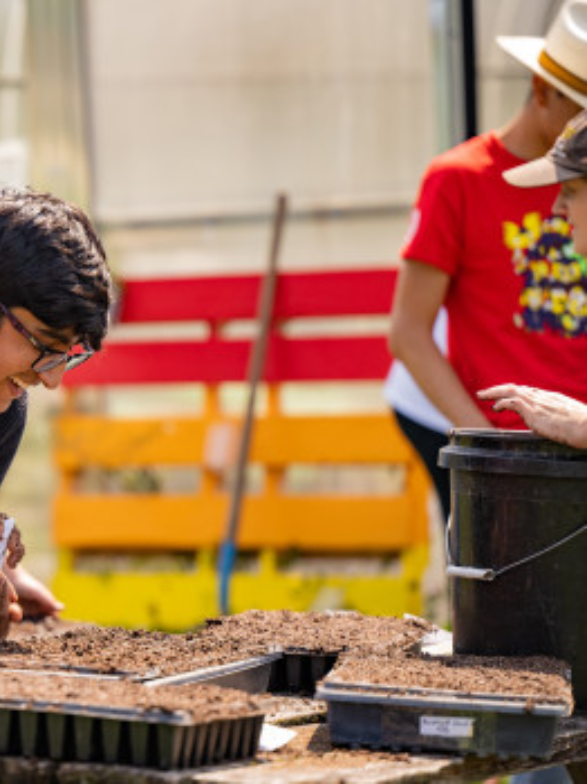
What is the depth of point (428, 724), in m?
4.80
